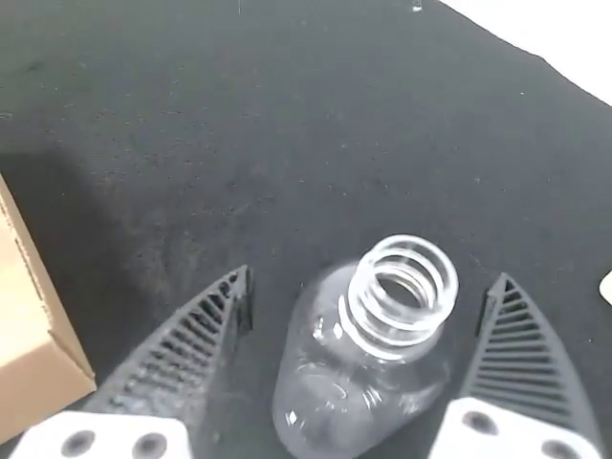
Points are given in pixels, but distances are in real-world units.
Query: Find the distance between the point at <154, 70> and the point at <392, 89>.
Result: 15.6 cm
Query: camera to the point at <252, 46> distance pls
Result: 30.4 cm
Query: In this picture, how far from the camera is the point at <154, 70>?
Result: 28.2 cm
Query: Tell me the distance between the camera and the point at <594, 278>.
Result: 22.1 cm
